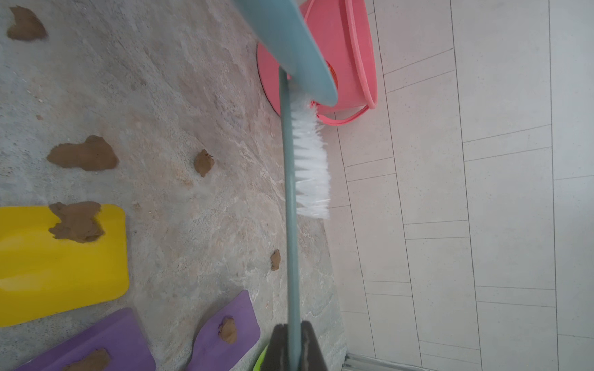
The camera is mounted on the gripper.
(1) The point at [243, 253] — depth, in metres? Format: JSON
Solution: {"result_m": 0.330}
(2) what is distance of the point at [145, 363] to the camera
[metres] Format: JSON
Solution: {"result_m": 0.181}
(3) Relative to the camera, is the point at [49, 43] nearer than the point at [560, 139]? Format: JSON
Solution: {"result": true}
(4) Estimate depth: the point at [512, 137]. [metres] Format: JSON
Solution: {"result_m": 0.465}
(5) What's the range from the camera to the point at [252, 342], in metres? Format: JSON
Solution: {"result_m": 0.288}
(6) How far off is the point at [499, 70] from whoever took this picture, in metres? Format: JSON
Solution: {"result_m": 0.454}
